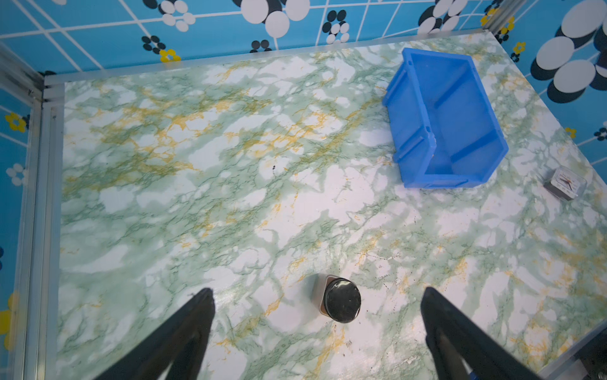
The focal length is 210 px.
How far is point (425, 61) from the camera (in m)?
0.429
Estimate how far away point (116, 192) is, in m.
0.342
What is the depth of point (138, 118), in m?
0.390
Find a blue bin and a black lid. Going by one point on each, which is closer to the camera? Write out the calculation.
Blue bin: at (452, 147), depth ≈ 47.9 cm
Black lid: at (342, 294), depth ≈ 25.0 cm
Comparison: 25.0 < 47.9
Answer: black lid
